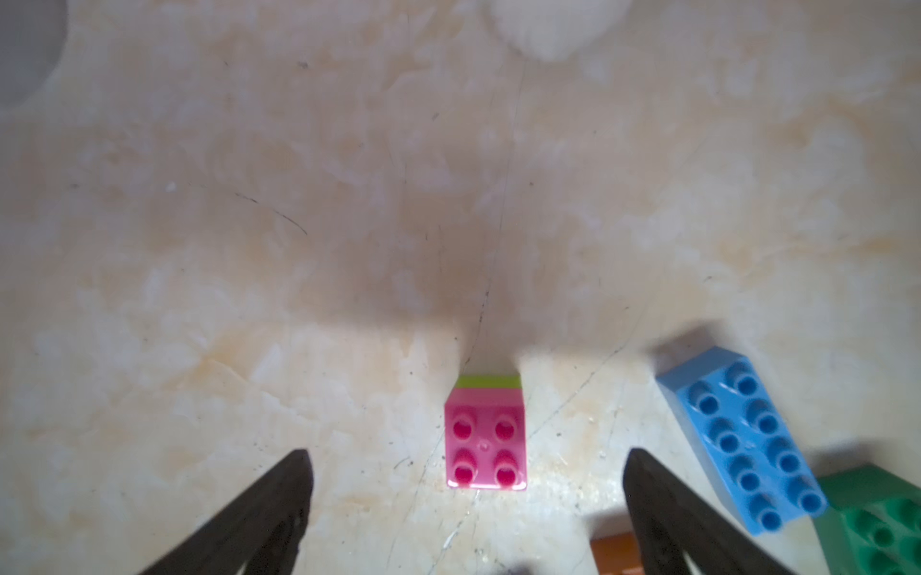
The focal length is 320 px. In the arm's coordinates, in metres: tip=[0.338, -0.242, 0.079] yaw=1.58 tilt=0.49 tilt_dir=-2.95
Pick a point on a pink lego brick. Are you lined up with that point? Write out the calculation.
Pink lego brick: at (484, 414)
Where the gripper would land: (473, 425)
Offset right in the image ~ 0.004 m
Offset up in the image ~ 0.003 m
Image right, in the arm's axes = (cos(yaw), sin(yaw)) = (cos(1.58), sin(1.58)) = (-0.009, 1.000)
Image up, in the arm's axes = (-sin(yaw), cos(yaw)) = (-1.000, -0.009)
Move = offset right * image right + offset up * image up = 0.004 * (-0.009, 1.000) + 0.003 * (-1.000, -0.009) = (-0.003, 0.004) m
Target = tip + move = (0.338, -0.242) + (-0.003, 0.004) = (0.335, -0.238) m
Distance to move = sqrt((-0.003)**2 + 0.004**2) = 0.005 m
Lined up (within 0.02 m)? 0.005 < 0.02, so yes
